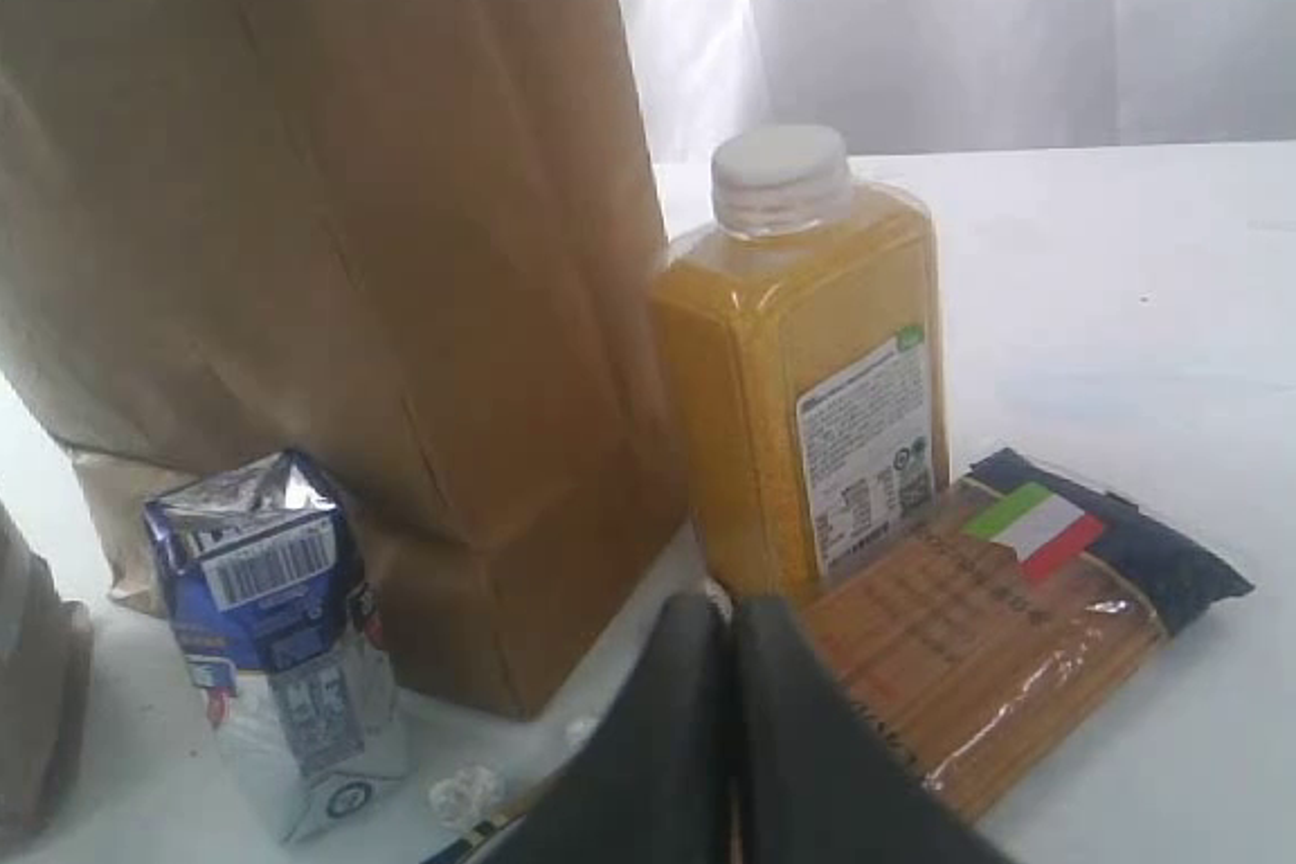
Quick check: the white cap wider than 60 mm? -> No
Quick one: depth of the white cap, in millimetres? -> The camera is 320 mm from the white cap.
